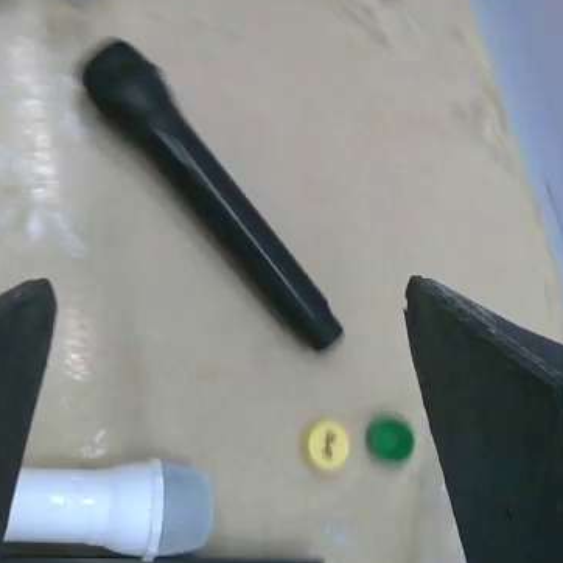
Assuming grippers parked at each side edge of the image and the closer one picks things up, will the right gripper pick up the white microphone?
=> no
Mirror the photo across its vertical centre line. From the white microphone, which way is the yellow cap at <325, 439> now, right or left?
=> left
